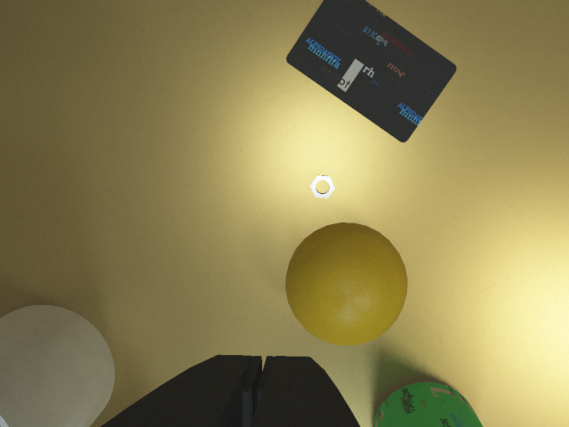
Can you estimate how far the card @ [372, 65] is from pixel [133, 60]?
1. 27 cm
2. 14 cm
2

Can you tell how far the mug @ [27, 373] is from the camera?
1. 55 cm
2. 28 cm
2

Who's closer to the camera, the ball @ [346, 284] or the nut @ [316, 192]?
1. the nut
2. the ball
2

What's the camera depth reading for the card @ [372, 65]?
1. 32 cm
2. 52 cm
1

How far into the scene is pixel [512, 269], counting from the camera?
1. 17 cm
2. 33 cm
2

